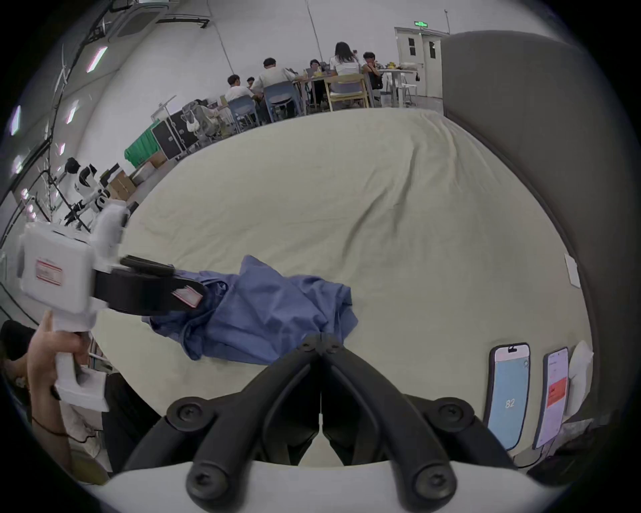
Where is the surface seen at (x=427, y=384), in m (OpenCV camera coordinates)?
(0.130, 0.154, 0.173)

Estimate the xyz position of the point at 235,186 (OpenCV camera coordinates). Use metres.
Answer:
(-0.272, -0.226, 0.549)

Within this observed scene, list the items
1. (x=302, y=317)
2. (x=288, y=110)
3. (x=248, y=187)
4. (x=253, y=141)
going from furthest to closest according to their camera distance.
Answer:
(x=288, y=110) → (x=253, y=141) → (x=248, y=187) → (x=302, y=317)

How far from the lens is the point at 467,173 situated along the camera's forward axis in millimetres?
379

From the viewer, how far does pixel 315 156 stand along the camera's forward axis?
553 millimetres

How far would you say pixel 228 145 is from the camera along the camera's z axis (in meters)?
0.974

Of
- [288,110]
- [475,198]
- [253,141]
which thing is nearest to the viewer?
[475,198]

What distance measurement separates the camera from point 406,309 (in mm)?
236

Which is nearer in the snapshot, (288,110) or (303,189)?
(303,189)

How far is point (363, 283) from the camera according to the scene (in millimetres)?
274

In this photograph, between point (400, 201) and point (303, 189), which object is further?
point (303, 189)

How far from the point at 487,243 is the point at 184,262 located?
2.124 feet

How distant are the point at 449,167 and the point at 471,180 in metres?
0.073

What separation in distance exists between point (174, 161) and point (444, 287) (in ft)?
22.583

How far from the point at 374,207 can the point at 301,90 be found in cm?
339.0

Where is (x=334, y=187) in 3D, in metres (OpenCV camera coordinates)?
(0.032, -0.163, 0.428)

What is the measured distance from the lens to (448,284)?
0.240 metres

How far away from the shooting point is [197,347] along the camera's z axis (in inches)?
8.18

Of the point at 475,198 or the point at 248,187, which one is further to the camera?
the point at 248,187

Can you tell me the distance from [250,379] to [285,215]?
31.8cm

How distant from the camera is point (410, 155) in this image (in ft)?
1.522

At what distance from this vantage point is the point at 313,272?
11.76 inches

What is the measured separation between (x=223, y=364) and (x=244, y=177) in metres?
0.562
